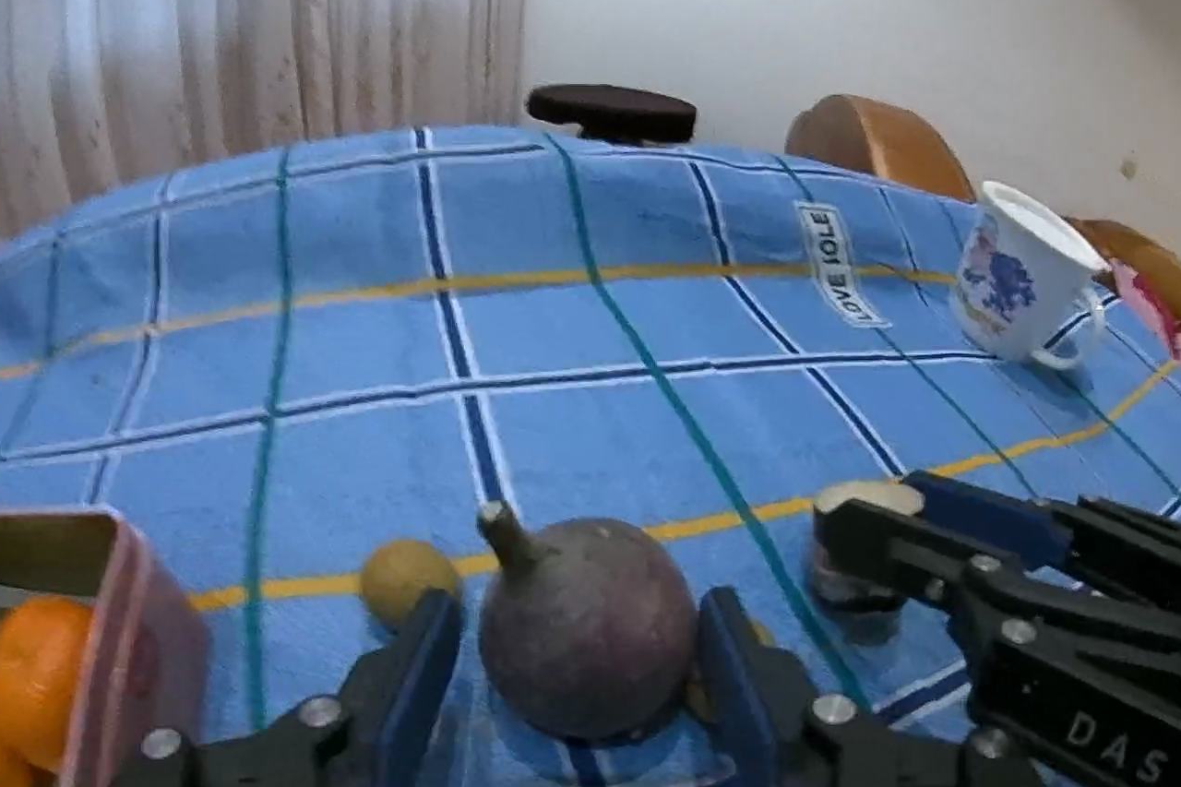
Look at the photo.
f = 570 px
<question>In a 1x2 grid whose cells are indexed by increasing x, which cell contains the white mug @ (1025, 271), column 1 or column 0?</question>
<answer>column 1</answer>
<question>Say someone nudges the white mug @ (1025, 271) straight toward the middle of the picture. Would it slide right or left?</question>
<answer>left</answer>
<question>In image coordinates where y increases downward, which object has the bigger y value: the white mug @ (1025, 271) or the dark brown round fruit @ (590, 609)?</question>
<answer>the dark brown round fruit</answer>
